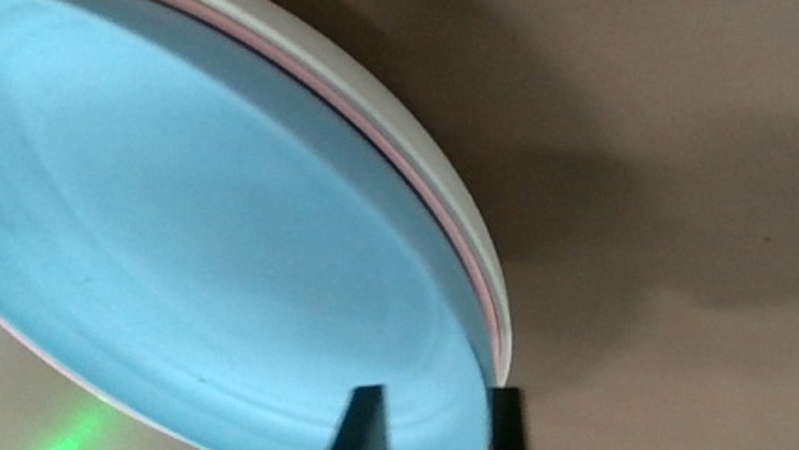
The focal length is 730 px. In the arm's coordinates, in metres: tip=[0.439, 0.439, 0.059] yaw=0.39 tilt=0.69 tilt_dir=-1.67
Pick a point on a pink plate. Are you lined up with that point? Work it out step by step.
Pink plate: at (437, 200)
Going straight down, the gripper lands at: (517, 247)
Gap right in the picture ≈ -0.009 m
Gap up in the picture ≈ 0.045 m
Picture right, in the arm's axes = (cos(yaw), sin(yaw)) = (cos(0.39), sin(0.39)) = (0.925, 0.380)
Picture up, in the arm's axes = (-sin(yaw), cos(yaw)) = (-0.380, 0.925)
Move = gap right · picture right + gap up · picture up = -0.009 · (0.925, 0.380) + 0.045 · (-0.380, 0.925) = (-0.025, 0.038) m
Goal = tip + move = (0.439, 0.439) + (-0.025, 0.038) = (0.414, 0.477) m
Distance to move = √((-0.025)² + 0.038²) = 0.045 m
Lined up (within 0.02 m)? 0.045 ≥ 0.02, so no
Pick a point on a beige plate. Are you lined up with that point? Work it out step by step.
Beige plate: at (357, 81)
Going straight down, the gripper lands at: (517, 247)
Gap right in the picture ≈ -0.029 m
Gap up in the picture ≈ 0.065 m
Picture right, in the arm's axes = (cos(yaw), sin(yaw)) = (cos(0.39), sin(0.39)) = (0.925, 0.380)
Picture up, in the arm's axes = (-sin(yaw), cos(yaw)) = (-0.380, 0.925)
Move = gap right · picture right + gap up · picture up = -0.029 · (0.925, 0.380) + 0.065 · (-0.380, 0.925) = (-0.052, 0.049) m
Goal = tip + move = (0.439, 0.439) + (-0.052, 0.049) = (0.387, 0.488) m
Distance to move = √((-0.052)² + 0.049²) = 0.071 m
Lined up (within 0.02 m)? 0.071 ≥ 0.02, so no
